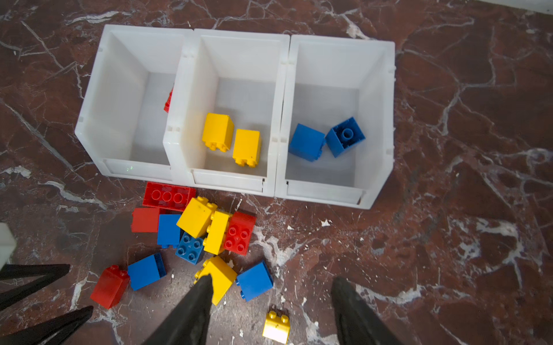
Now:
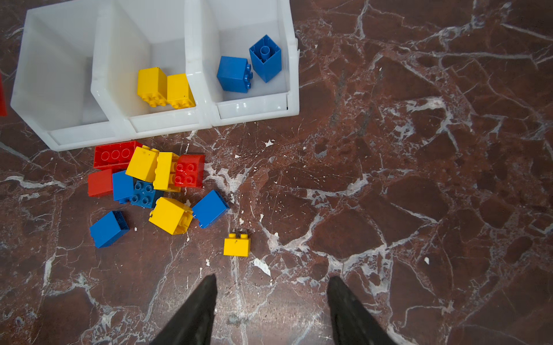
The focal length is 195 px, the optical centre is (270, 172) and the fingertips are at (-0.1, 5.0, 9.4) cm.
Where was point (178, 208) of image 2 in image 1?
[227, 279]
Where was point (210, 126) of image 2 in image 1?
[272, 196]
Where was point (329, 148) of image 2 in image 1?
[388, 246]
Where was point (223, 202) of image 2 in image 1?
[268, 275]
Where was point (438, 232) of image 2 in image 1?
out of view
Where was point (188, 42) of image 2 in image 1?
[276, 118]
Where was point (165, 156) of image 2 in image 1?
[221, 217]
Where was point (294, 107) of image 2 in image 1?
[366, 204]
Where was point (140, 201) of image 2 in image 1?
[186, 255]
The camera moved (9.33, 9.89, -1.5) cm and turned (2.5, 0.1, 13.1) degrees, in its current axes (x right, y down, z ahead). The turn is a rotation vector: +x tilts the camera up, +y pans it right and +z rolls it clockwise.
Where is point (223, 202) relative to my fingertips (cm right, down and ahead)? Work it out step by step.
Same point in image 1: (268, 275)
Lens distortion: small
With the camera's turn undone = (268, 275) rotated by (-2.5, -0.1, -13.1) degrees = (293, 284)
Shift in y = 284 - 202 = 82 px
Pixels from centre = 284 - 172 = 112 px
Depth = (focal length * move down - pixels from centre * move ahead) / shift = (195 * 9.89 - 112 * (-1.5)) / 82 = (1928.55 - (-168)) / 82 = 2096.55 / 82 = 25.6 cm
Right of the camera: about -6.1 cm
Down from the camera: about 3.6 cm
From the fingertips = (right, down, depth) - fingertips = (-6.1, 3.6, 25.6) - (-0.1, 5.0, 9.4) = (-6.0, -1.4, 16.2) cm
Between the fingers? no
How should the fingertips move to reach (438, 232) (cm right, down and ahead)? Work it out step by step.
Same point in image 1: out of view, so can't triangulate
Estimated depth: about 24.2 cm
Right of the camera: about 21.0 cm
Down from the camera: about 6.9 cm
From the fingertips = (right, down, depth) - fingertips = (21.0, 6.9, 24.2) - (-0.1, 5.0, 9.4) = (21.1, 1.9, 14.8) cm
Between the fingers? no
